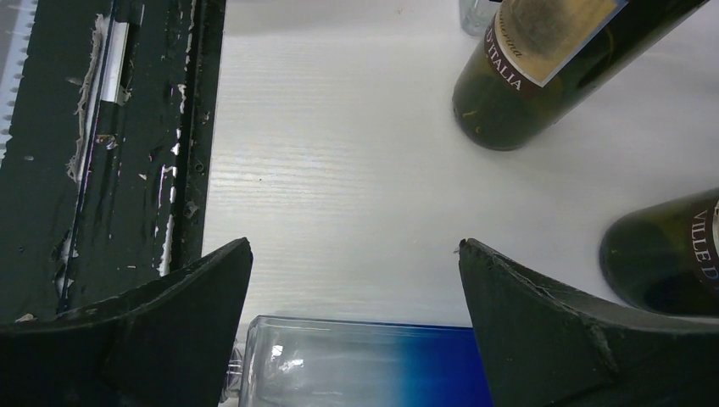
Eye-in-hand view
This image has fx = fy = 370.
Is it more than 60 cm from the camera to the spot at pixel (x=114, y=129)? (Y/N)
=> N
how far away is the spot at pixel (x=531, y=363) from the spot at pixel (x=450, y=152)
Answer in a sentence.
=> The actual distance between the spot at pixel (x=450, y=152) and the spot at pixel (x=531, y=363) is close to 20.8 cm.
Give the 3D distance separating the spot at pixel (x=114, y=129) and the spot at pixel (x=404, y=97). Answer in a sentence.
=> In the real scene, the spot at pixel (x=114, y=129) and the spot at pixel (x=404, y=97) are separated by 21.5 cm, point to point.
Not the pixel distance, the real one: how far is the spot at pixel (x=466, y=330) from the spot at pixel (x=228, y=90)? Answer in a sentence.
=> Measured in 3D, the distance from the spot at pixel (x=466, y=330) to the spot at pixel (x=228, y=90) is 24.4 cm.
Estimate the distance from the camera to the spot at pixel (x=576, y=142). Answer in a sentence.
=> The range from the camera to the spot at pixel (x=576, y=142) is 29.0 cm.
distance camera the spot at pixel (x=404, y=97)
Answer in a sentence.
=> By my estimate, the spot at pixel (x=404, y=97) is 28.8 cm from the camera.
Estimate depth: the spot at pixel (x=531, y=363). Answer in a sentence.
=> The distance between the camera and the spot at pixel (x=531, y=363) comes out to 8.9 cm.
